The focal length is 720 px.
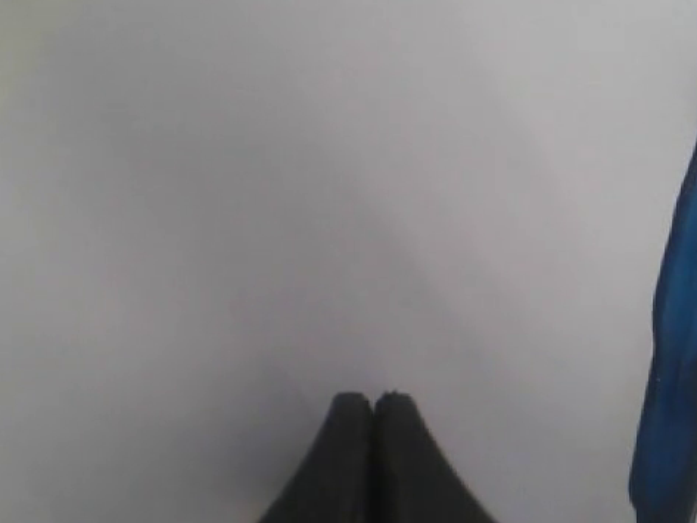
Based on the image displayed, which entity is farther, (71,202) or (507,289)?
(507,289)

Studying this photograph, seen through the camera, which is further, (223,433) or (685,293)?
(685,293)

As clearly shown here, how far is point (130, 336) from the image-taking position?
0.381 ft

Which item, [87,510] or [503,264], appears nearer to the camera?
[87,510]

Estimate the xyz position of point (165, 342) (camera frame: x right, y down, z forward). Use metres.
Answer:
(-0.029, 0.013, 0.118)

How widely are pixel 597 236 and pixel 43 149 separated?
0.351 feet

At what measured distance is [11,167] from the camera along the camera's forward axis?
4.40 inches

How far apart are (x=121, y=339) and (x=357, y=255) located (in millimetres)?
43

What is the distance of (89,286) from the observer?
0.114 meters

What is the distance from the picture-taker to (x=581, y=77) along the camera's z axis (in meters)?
0.153

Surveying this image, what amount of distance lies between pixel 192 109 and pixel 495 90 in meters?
0.061

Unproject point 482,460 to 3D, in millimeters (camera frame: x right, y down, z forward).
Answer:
(25, 38, 138)

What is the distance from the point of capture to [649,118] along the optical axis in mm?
159

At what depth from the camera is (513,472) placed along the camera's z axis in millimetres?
140

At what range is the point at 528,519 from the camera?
0.140 m

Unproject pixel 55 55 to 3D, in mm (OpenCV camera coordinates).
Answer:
(-46, -32, 115)

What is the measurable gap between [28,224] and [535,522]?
10.6 centimetres

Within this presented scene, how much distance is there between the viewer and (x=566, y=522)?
0.471 ft

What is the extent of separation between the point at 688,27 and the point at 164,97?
120 mm

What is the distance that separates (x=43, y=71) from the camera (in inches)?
4.50

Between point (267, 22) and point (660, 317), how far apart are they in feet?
0.334
